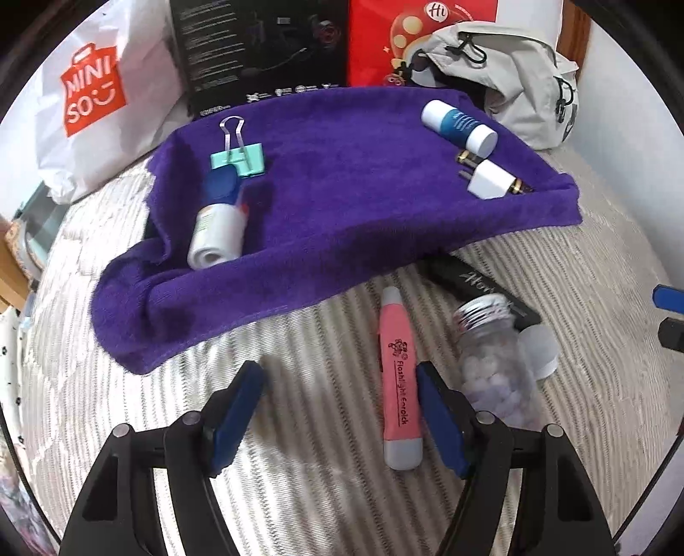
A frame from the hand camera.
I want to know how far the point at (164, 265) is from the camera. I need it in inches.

It's roughly 4.6 inches from the lens.

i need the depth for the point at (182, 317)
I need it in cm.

10.9 centimeters from the camera.

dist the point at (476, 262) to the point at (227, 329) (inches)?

Looks like 6.0 inches.

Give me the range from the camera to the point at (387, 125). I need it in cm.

It's roughly 22.9 centimeters from the lens.

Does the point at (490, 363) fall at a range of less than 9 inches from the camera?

Yes.

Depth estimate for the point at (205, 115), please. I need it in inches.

It's 9.9 inches away.

